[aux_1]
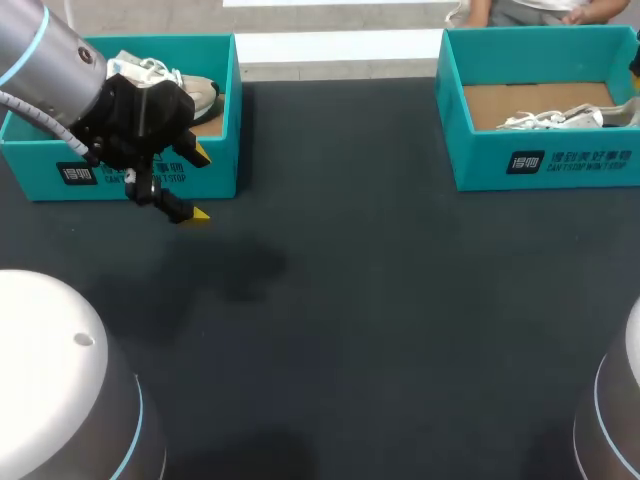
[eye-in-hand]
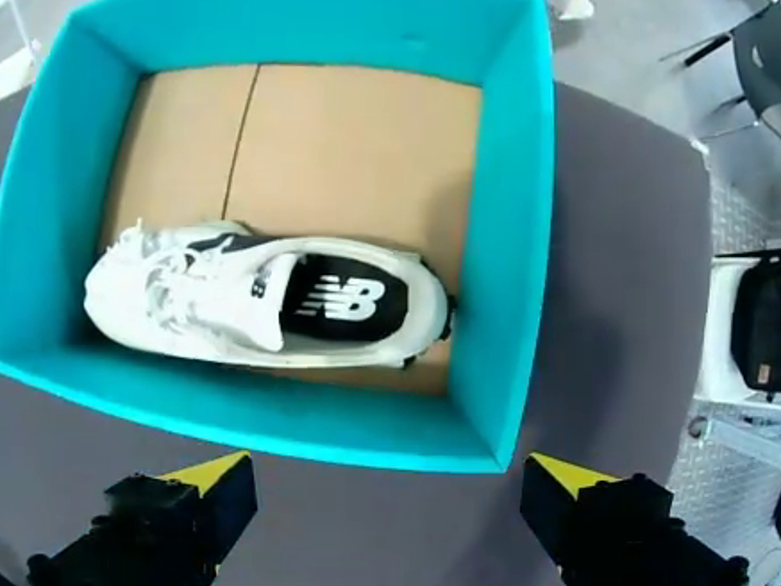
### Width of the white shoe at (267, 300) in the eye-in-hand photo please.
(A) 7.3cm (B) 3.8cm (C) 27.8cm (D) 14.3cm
A

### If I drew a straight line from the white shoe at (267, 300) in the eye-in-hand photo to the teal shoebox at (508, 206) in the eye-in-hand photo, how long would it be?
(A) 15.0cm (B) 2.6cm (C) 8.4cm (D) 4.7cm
A

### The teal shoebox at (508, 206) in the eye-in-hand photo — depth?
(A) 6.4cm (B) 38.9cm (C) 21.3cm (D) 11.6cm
C

